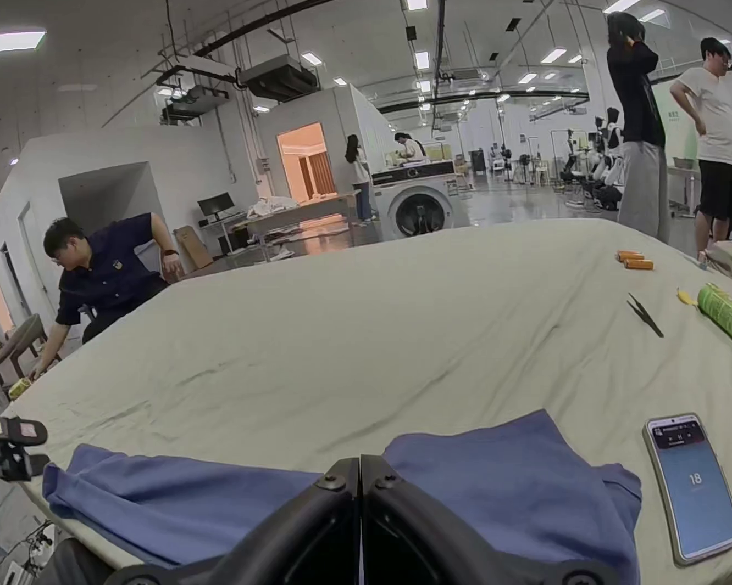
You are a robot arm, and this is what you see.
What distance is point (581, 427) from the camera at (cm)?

roughly 24.4 cm

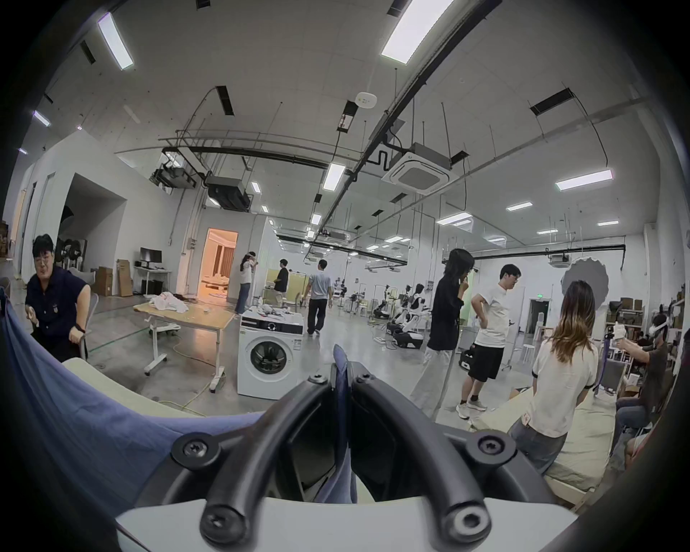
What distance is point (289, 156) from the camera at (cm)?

roughly 391.1 cm

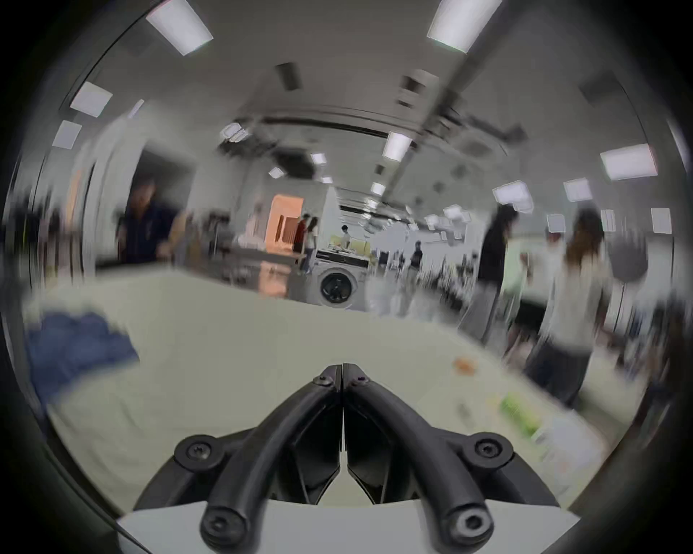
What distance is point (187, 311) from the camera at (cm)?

roughly 74.7 cm

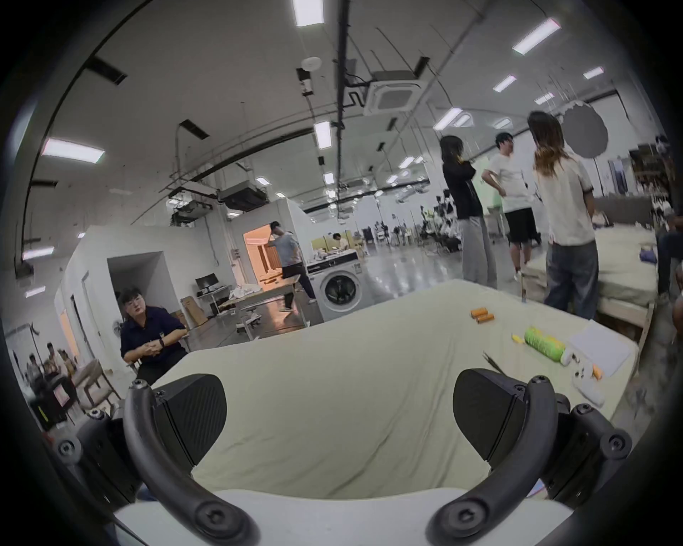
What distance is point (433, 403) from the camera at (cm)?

roughly 40.0 cm

